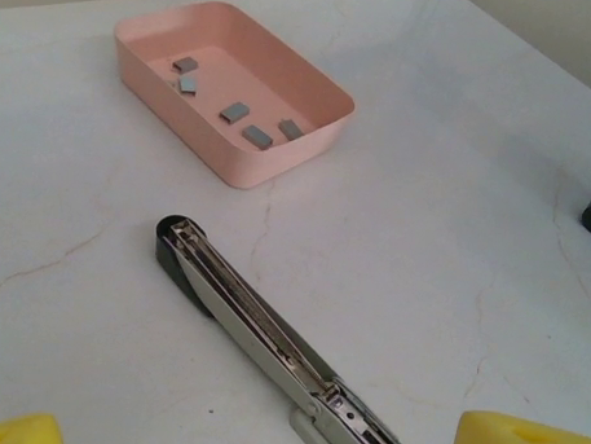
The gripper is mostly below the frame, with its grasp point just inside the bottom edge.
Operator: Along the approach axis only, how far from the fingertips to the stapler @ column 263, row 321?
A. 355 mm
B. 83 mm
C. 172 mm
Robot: C
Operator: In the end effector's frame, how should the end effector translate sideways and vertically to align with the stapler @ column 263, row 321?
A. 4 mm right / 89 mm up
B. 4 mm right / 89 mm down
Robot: B
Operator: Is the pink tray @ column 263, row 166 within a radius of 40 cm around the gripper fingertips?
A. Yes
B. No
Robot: A
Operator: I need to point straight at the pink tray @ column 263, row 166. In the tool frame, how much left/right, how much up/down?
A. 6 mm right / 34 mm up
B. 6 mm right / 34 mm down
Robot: B
